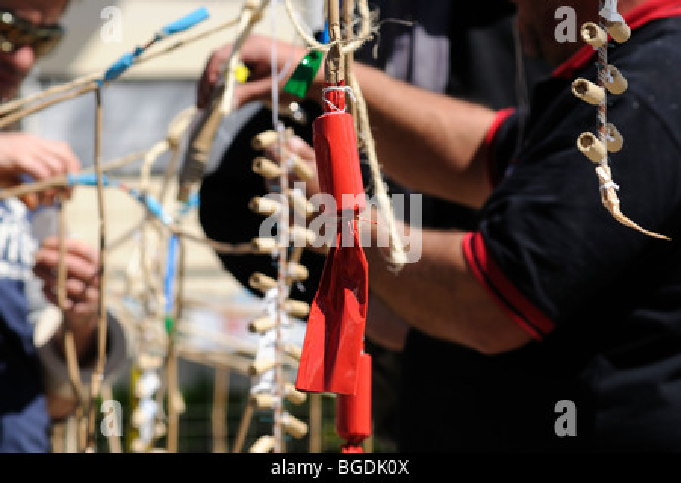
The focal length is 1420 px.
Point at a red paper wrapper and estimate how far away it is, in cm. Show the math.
Location: (338, 270)
Opposite edges: (332, 391), (341, 91)
Span in the image = sqrt((341 - 332)^2 + (391 - 91)^2) = 300 px
Real span: about 24.0 cm
Depth = focal length * real span / span in the image = 1420 * 24.0 / 300 = 113.6 cm
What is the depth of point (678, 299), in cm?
145.8
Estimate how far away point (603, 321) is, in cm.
148.7
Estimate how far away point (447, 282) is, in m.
1.510
